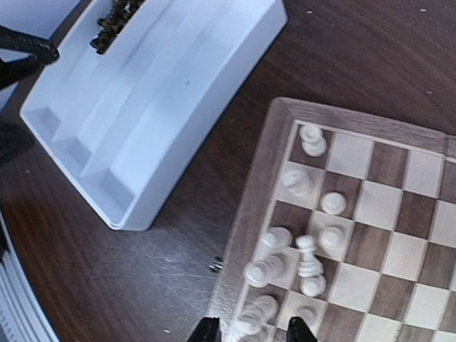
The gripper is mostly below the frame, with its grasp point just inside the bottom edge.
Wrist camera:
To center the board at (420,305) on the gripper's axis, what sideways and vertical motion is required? To line the gripper up with the board at (420,305) in its own frame, it should move 12.2 cm to the right and 6.9 cm down.
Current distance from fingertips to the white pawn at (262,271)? The fingertips are 7.4 cm from the white pawn at (262,271).
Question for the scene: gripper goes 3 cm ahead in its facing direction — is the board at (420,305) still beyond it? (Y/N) Y
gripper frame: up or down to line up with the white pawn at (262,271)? To aim directly at the white pawn at (262,271), the end effector must shift, in its own frame, down.
